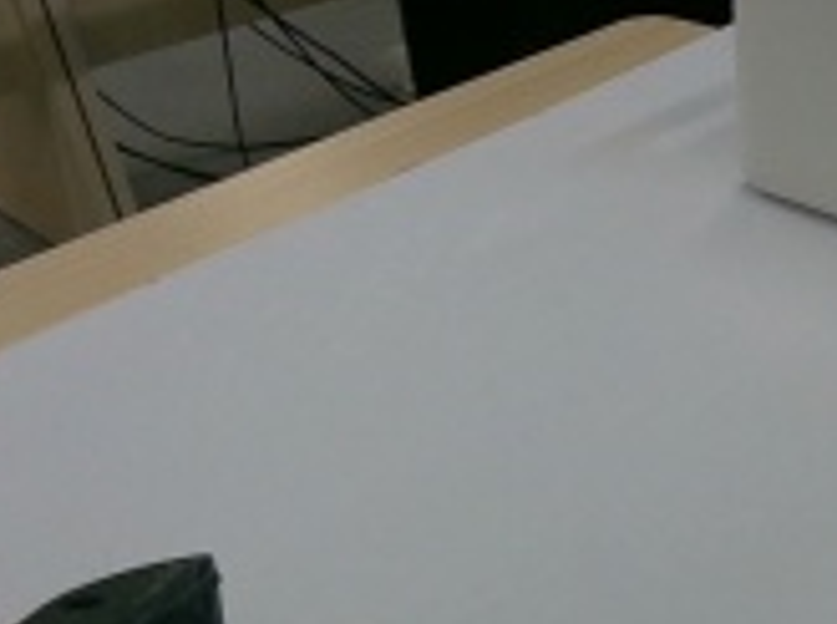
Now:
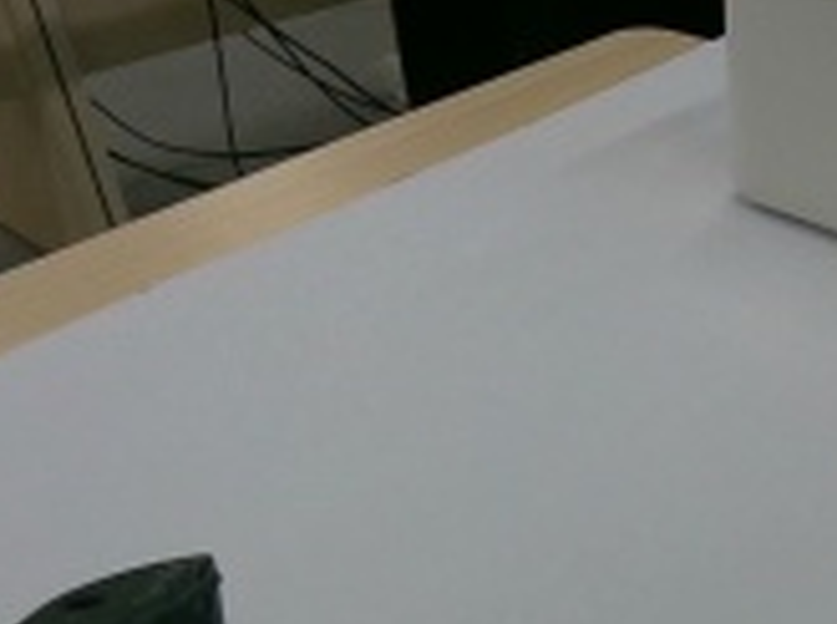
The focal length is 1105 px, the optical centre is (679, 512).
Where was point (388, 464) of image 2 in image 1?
[396, 455]
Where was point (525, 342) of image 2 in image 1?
[533, 332]
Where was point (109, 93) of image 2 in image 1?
[115, 86]
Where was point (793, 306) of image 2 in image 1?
[803, 296]
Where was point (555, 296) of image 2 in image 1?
[563, 286]
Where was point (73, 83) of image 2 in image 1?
[80, 76]
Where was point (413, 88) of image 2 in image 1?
[419, 78]
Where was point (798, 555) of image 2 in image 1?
[809, 545]
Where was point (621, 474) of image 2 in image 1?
[630, 464]
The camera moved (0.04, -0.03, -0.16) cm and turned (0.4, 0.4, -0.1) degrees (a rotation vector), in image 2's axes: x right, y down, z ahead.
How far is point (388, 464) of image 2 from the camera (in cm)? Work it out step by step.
In image 1: (396, 455)
Lens distortion: small
With the camera's turn undone = (396, 455) rotated by (-0.4, -0.4, 0.1) degrees = (388, 462)
Shift in y = 462 - 464 = -2 px, too small to triangulate
Depth ≈ 32.5 cm
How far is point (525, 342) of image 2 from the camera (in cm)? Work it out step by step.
In image 1: (533, 332)
Lens distortion: small
With the camera's turn undone = (533, 332) rotated by (-0.4, -0.4, 0.1) degrees = (526, 339)
Shift in y = 339 - 342 = -3 px, too small to triangulate
Depth ≈ 37.8 cm
